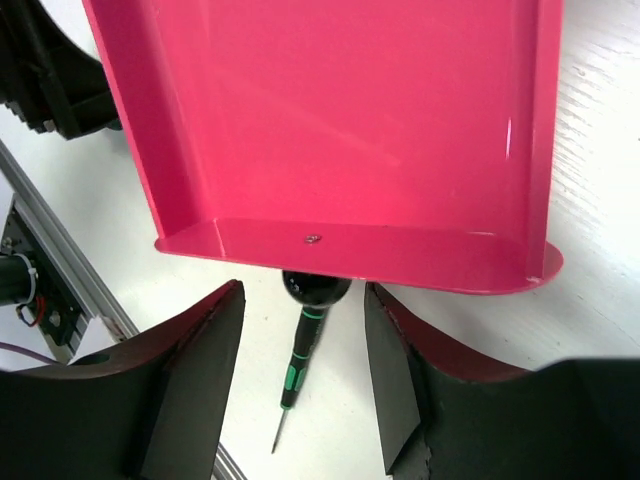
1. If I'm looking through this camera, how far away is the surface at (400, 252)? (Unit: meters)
0.137 m.
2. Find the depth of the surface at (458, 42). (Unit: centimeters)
Around 12.2 cm.
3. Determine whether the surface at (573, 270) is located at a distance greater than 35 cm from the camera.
no
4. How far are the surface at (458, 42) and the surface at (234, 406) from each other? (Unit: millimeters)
About 322 mm apart.
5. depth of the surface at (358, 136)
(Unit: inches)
Roughly 5.9 in.
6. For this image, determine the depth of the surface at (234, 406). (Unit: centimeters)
Depth: 34.1 cm.
